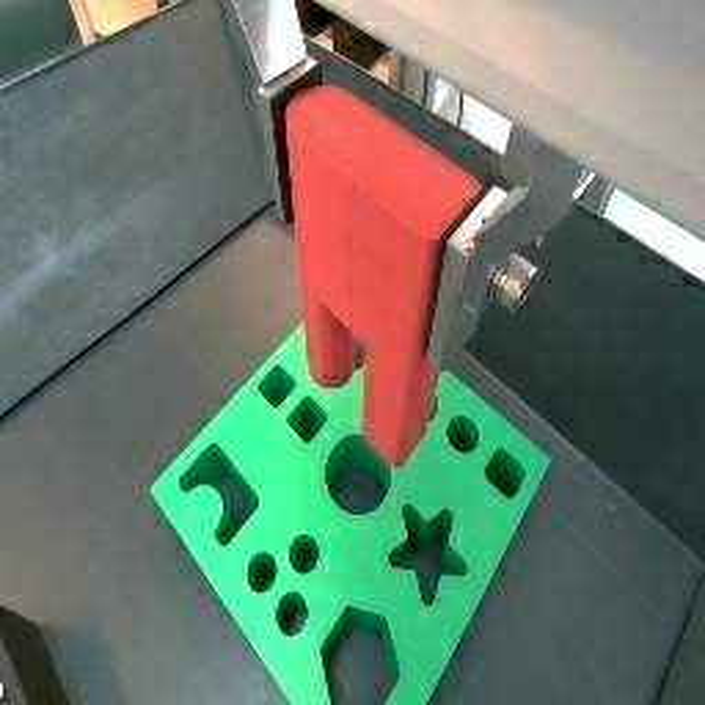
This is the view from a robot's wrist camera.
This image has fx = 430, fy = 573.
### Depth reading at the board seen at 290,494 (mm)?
Around 342 millimeters.

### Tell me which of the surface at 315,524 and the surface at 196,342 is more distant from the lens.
The surface at 196,342, it's more distant.

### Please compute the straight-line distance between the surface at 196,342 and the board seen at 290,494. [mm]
I'd say 204 millimeters.

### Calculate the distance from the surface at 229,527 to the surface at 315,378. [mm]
It's about 201 millimeters.

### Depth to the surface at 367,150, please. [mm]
It's roughly 121 millimeters from the lens.

